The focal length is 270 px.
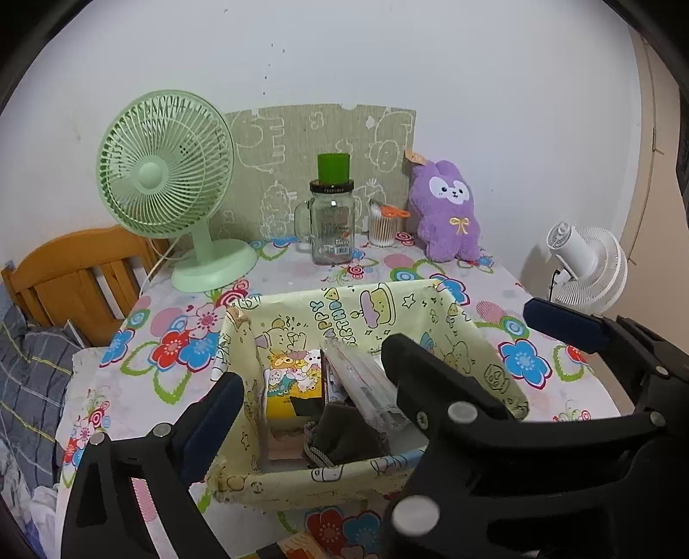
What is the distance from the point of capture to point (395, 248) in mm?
512

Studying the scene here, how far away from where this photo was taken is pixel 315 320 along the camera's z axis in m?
0.232

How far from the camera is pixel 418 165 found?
18.80 inches

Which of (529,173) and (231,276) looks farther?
(529,173)

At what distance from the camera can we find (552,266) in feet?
2.416

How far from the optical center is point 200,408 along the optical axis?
7.9 cm

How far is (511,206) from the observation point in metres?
0.585

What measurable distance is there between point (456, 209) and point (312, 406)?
42.6 centimetres

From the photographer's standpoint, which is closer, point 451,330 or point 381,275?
point 451,330

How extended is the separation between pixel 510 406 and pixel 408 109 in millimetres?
541

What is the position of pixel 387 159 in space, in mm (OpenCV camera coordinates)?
(84, -293, 490)

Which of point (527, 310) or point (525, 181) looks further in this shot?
point (525, 181)

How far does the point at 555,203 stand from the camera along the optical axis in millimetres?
589

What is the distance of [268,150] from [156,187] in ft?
0.871

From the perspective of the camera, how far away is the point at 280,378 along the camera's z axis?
215 mm

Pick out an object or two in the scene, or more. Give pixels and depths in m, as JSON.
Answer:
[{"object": "grey cloth pouch", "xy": [344, 434], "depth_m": 0.164}]

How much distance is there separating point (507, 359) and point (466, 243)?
10.04 inches

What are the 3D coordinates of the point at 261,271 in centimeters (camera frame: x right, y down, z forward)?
(-14.8, -5.0, 44.0)
